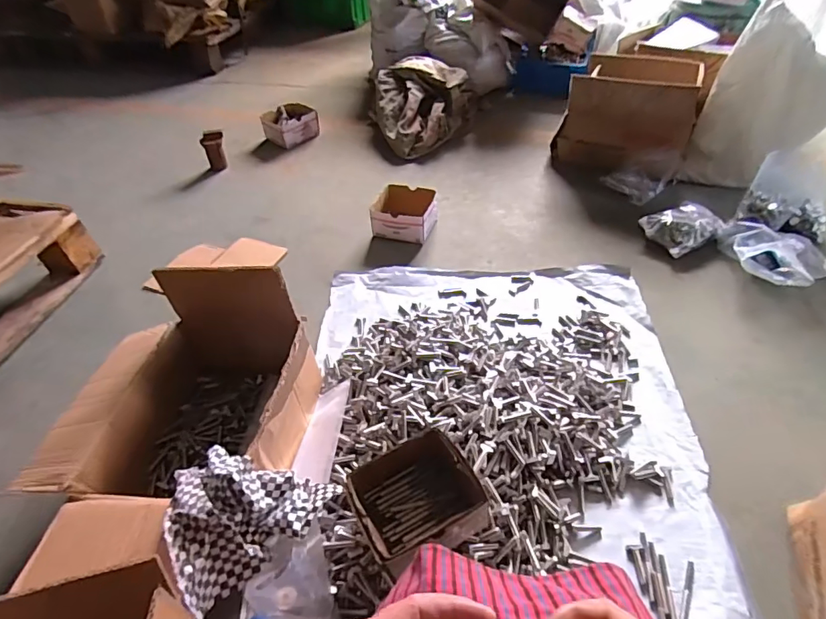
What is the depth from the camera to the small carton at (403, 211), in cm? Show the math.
Opposite edges: (369, 214), (437, 214)
Real size across the line of sight ≈ 18.5 cm
Apparent size = 437 − 369 = 68 px
Focal length ≈ 490 px
Distance from the camera = focal length × real size ÷ apparent size = 490 × 18.5 ÷ 68 = 133.3 cm
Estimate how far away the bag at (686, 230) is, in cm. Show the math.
Opposite edges: (651, 240), (711, 211)
Real size across the line of sight ≈ 16.9 cm
Apparent size = √((711 − 651)² + (240 − 211)²) = 67 px
Distance from the camera = focal length × real size ÷ apparent size = 490 × 16.9 ÷ 67 = 123.6 cm
